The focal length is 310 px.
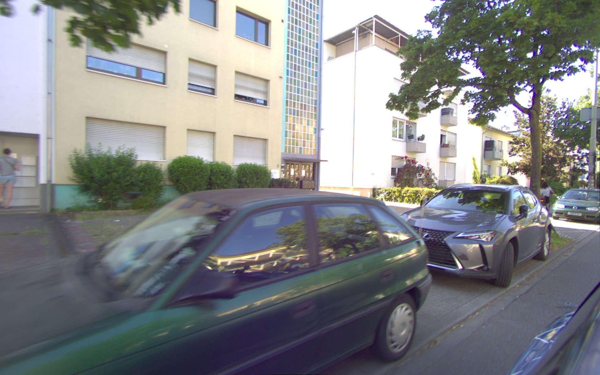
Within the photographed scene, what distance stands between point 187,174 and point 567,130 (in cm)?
2423

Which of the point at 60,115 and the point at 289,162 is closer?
the point at 60,115

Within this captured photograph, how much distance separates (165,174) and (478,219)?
35.0 ft

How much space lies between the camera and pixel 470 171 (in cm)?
3565

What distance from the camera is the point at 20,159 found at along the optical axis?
401 inches

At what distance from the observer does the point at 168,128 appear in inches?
470

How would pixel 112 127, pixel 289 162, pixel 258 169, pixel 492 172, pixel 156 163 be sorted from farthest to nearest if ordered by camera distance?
pixel 492 172 > pixel 289 162 > pixel 258 169 > pixel 156 163 > pixel 112 127

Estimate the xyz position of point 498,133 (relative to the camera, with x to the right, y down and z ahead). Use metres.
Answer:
(24.58, -5.89, 37.71)

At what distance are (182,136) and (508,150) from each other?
42815 millimetres

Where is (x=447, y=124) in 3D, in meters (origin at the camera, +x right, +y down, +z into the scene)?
(13.91, -5.27, 28.58)

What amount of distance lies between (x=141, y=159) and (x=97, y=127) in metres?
1.70

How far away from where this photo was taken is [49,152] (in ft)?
31.0

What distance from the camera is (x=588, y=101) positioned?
19.3m

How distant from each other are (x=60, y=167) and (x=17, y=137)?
1.89 meters

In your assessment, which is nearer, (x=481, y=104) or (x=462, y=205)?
(x=462, y=205)

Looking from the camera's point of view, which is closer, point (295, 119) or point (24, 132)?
point (24, 132)

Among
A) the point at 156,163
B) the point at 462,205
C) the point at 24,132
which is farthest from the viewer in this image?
the point at 156,163

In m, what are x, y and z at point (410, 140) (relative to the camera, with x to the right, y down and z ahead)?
(8.88, -3.28, 24.10)

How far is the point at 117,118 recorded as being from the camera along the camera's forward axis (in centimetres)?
1081

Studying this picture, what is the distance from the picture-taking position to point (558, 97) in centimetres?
3238

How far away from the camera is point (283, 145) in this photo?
51.1 ft

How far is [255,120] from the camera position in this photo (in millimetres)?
14489

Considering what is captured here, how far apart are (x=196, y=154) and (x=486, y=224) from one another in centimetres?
1104
